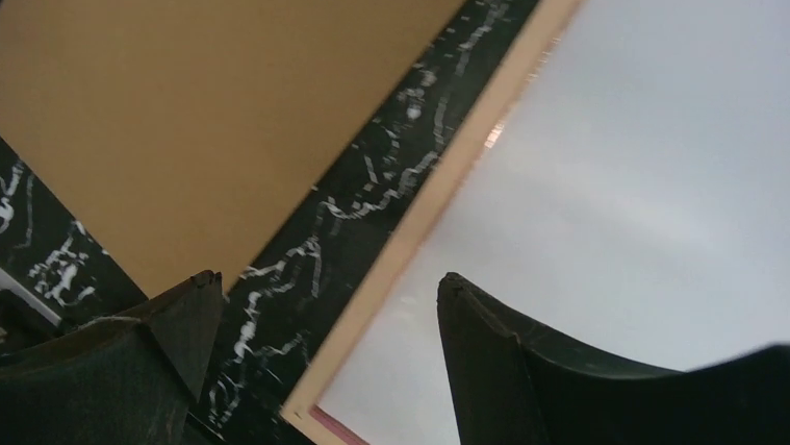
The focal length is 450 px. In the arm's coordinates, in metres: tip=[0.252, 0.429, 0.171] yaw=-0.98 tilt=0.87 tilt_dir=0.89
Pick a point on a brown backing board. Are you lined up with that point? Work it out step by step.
Brown backing board: pixel (178, 91)
Where the gripper would land, going straight down: (404, 247)
Offset right in the image ≈ -0.168 m
Offset up in the image ≈ 0.108 m
Image right, in the arm's axes = (cos(yaw), sin(yaw)) = (cos(-0.98), sin(-0.98)) = (0.557, -0.830)
Image up, in the arm's axes = (-sin(yaw), cos(yaw)) = (0.830, 0.557)
Move = offset right * image right + offset up * image up = -0.168 * (0.557, -0.830) + 0.108 * (0.830, 0.557) = (-0.004, 0.200) m
New position = tip + move = (0.252, 0.429) + (-0.004, 0.200) = (0.248, 0.629) m
Length of the move = sqrt((-0.004)^2 + 0.200^2) = 0.200 m
Lined up (within 0.02 m)? 0.200 >= 0.02, so no
